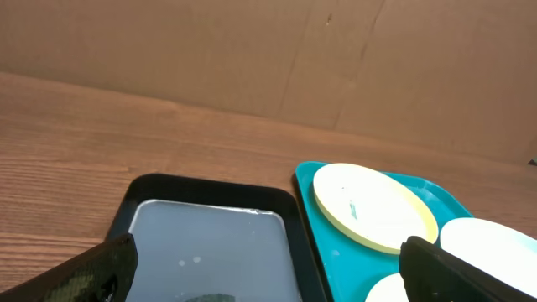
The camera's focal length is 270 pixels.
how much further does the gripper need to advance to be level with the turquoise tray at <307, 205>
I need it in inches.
9.0 inches.

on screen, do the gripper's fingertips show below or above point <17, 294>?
Above.

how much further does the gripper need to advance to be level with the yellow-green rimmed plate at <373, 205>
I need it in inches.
10.7 inches.

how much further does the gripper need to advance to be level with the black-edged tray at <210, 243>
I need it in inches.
5.6 inches.

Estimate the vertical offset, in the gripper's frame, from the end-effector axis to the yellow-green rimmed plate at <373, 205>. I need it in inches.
Down: 7.5 inches.

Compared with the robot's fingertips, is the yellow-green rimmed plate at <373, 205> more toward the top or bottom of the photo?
Top.

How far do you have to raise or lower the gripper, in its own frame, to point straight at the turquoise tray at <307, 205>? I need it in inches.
Down: 6.1 inches.

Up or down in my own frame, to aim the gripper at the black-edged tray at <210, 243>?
Down.

